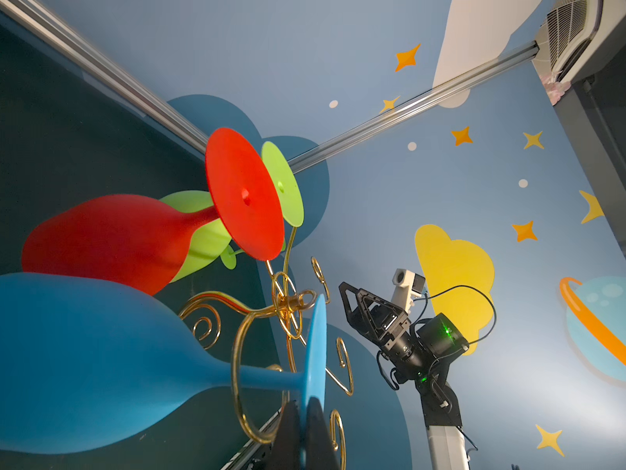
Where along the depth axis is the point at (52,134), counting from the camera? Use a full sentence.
The point at (52,134) sits 0.399 meters from the camera.
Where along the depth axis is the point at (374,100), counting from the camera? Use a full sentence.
The point at (374,100) sits 0.804 meters from the camera.
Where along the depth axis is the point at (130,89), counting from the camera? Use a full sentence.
The point at (130,89) sits 0.501 meters from the camera.
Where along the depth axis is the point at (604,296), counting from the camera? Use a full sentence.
The point at (604,296) sits 0.668 meters from the camera.
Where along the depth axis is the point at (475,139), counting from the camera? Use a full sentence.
The point at (475,139) sits 0.800 meters from the camera.
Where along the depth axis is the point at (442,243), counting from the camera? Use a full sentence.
The point at (442,243) sits 0.786 meters from the camera.
